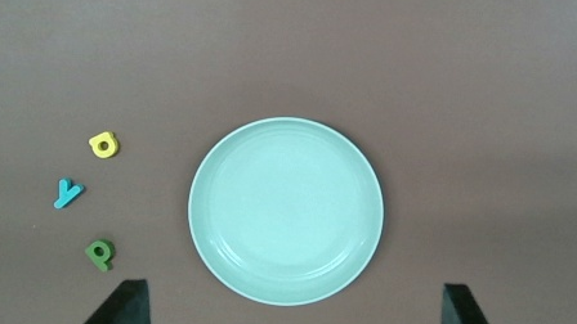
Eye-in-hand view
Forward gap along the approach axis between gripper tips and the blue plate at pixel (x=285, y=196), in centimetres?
35.7
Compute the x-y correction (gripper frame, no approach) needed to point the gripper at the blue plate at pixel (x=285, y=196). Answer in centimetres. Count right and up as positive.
(-3.6, -6.9)
